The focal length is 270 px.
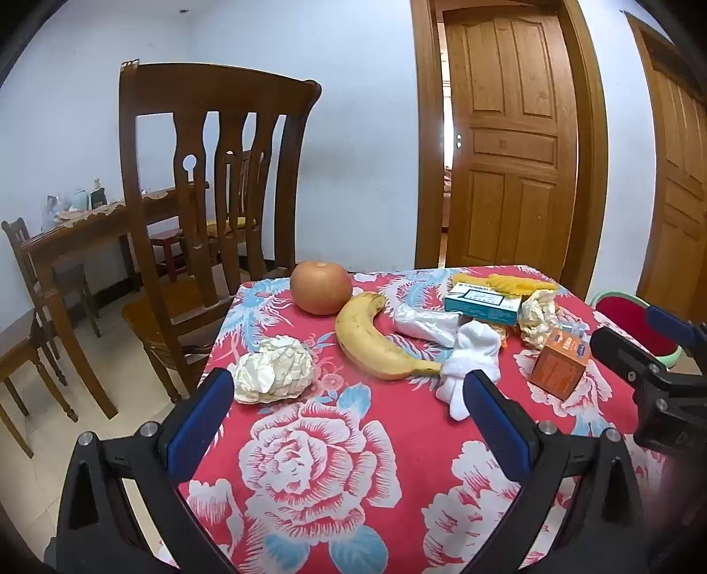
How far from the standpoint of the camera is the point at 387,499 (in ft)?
0.430

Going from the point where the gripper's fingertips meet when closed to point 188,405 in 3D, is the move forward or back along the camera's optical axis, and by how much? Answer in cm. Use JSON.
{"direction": "back", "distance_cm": 5.7}

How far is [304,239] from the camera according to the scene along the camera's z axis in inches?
65.41

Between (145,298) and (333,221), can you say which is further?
(333,221)

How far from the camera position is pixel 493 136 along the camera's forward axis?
123.4 centimetres

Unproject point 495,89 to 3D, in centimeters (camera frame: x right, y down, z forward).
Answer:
(85.0, -118.3, 108.5)

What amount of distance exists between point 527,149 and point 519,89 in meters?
0.382

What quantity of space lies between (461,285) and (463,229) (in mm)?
1454

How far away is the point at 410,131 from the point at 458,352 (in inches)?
49.53

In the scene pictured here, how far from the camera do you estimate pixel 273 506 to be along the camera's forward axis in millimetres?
124

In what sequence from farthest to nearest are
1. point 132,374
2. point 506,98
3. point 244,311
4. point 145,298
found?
point 506,98, point 132,374, point 145,298, point 244,311

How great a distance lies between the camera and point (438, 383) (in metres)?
0.224

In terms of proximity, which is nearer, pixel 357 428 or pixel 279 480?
pixel 279 480

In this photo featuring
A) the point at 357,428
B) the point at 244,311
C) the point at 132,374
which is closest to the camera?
the point at 357,428

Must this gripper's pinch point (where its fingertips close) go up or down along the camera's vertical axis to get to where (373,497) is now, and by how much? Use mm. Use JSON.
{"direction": "down", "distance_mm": 92}

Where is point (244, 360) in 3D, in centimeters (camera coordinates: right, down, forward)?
(-8.4, 5.5, 20.0)

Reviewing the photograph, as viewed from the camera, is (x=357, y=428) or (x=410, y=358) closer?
(x=357, y=428)

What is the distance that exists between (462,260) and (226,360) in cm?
168.4

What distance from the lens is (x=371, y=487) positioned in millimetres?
140

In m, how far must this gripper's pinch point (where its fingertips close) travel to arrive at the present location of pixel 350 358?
0.114

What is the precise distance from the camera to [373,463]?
0.157 m

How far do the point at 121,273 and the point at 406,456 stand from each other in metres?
2.477

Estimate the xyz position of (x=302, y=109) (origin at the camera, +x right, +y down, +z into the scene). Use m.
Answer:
(-0.098, -0.379, 0.467)

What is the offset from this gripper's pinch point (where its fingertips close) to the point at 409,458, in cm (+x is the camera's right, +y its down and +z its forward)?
(4.1, 8.0, 2.9)

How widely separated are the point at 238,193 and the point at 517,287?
46.1 centimetres

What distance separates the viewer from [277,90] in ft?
1.239

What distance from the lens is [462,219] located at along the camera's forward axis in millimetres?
1579
